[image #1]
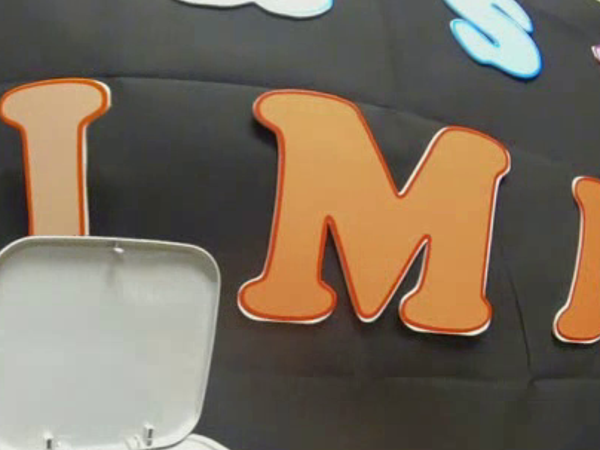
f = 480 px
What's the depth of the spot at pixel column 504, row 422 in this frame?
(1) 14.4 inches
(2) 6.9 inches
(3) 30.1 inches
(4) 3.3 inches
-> 3
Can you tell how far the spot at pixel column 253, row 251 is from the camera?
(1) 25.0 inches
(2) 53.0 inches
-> 1
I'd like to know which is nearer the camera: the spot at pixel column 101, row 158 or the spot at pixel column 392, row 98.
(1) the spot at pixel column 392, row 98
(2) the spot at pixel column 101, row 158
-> 2
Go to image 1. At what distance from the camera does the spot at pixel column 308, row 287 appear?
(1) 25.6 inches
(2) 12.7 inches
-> 1
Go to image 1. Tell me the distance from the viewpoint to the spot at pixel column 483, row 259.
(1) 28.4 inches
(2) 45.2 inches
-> 1
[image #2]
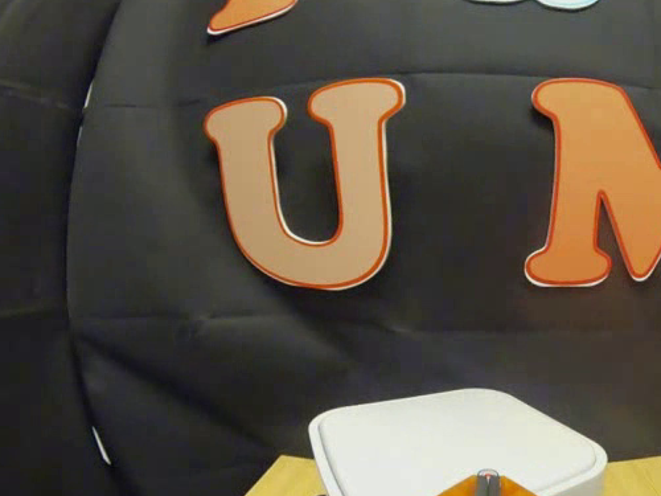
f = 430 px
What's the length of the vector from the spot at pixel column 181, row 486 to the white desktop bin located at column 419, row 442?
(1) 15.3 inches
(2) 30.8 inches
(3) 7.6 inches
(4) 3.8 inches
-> 2
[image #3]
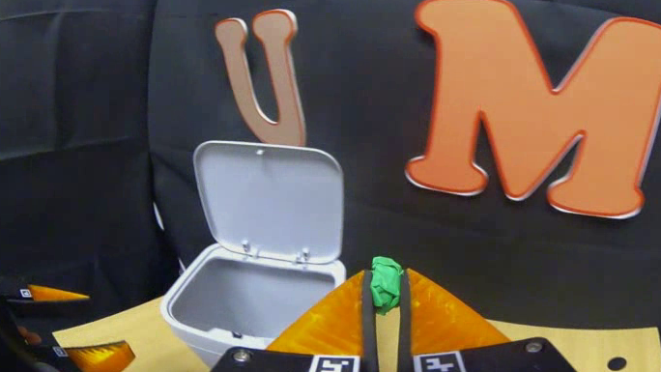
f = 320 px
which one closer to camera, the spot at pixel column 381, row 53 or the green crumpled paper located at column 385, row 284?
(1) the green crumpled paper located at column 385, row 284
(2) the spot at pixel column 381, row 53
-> 1
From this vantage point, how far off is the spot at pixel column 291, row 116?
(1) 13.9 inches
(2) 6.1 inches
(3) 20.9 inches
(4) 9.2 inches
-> 3
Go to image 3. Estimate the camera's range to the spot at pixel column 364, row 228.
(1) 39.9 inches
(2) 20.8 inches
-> 2
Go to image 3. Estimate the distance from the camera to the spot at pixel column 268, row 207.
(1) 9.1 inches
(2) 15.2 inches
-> 2
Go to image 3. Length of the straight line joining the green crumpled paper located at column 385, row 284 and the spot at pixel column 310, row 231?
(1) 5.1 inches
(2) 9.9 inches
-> 2
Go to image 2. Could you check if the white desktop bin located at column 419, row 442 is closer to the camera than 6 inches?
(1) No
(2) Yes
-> 1
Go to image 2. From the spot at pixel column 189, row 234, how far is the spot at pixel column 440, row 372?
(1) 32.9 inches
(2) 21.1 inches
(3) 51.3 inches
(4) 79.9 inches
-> 2
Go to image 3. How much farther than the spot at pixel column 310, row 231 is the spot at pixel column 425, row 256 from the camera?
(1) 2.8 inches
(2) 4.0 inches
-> 2
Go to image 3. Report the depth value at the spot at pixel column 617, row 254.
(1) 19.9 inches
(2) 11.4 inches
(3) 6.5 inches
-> 2
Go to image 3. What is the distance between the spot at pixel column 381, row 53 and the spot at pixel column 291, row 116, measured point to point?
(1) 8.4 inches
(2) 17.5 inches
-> 1
